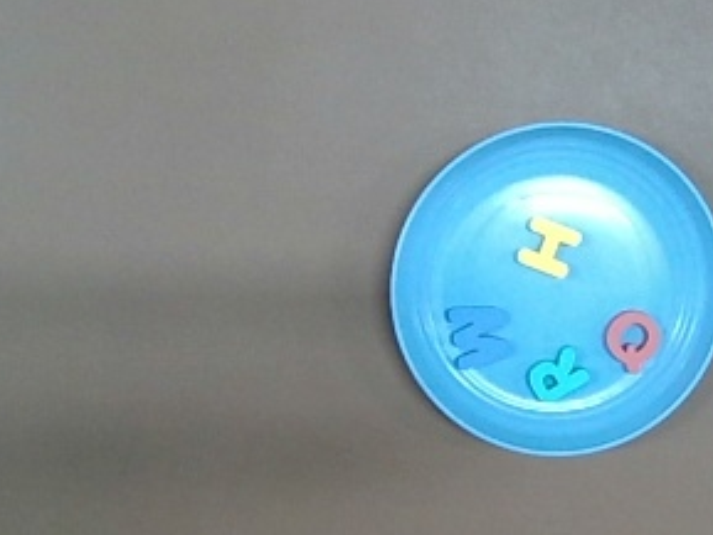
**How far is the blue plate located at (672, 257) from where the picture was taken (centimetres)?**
55.4 centimetres

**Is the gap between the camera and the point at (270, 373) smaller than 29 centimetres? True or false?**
false

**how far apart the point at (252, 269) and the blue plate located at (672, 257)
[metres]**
0.252 metres

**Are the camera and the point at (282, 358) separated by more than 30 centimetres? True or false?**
true

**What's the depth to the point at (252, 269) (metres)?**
0.591 metres

